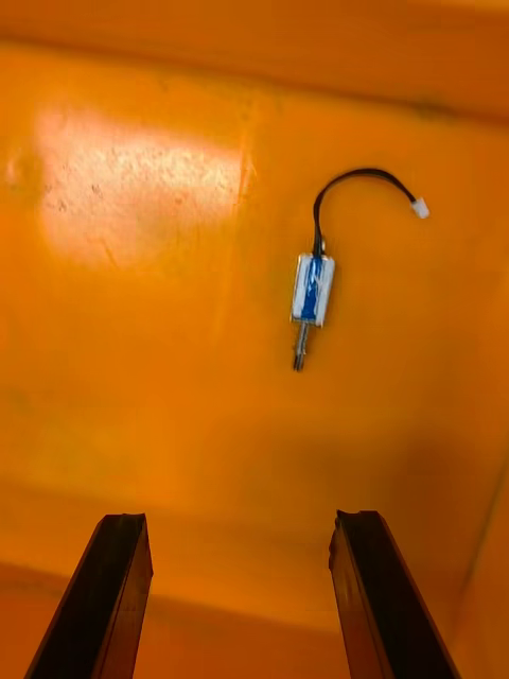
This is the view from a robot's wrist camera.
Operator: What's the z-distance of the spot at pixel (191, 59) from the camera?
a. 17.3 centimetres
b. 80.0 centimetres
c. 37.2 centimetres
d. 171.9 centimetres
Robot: a
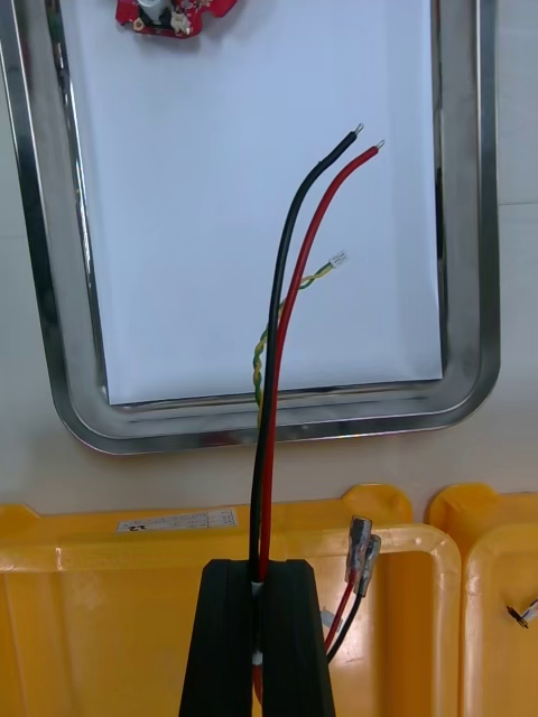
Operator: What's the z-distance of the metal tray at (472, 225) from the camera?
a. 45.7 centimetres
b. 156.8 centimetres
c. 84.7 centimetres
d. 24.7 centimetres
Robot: d
